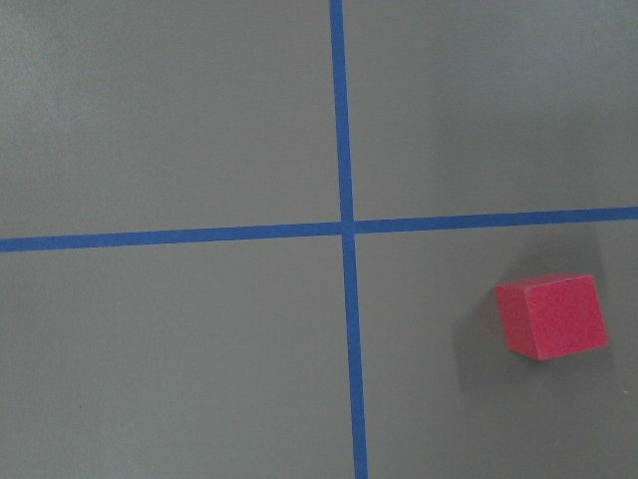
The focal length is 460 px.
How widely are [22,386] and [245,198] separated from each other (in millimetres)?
221

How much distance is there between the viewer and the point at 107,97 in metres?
0.360

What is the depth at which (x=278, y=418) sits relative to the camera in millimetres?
354

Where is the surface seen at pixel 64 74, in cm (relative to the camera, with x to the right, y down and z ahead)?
(-19.9, -13.0, 36.0)

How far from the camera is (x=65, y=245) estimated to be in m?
0.354

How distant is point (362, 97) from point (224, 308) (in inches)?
7.77

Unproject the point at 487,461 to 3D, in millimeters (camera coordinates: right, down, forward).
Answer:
(131, 170, 357)

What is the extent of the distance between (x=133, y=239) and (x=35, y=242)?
7.4 centimetres

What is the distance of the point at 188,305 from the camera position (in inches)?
13.99

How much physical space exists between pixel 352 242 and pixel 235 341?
11.8 centimetres

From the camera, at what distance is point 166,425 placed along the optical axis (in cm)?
35.1

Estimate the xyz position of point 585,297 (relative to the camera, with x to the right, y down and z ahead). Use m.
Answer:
(0.181, 0.038, 0.314)

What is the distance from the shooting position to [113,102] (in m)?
0.360

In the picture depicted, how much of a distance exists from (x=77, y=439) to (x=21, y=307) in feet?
0.356

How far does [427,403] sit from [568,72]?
28.7 cm

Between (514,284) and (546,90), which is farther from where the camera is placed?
(546,90)

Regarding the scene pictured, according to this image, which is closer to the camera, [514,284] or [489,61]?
[514,284]

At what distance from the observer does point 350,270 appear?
0.360 m

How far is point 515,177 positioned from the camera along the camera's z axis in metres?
0.367

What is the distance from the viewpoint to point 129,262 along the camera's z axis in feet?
1.166
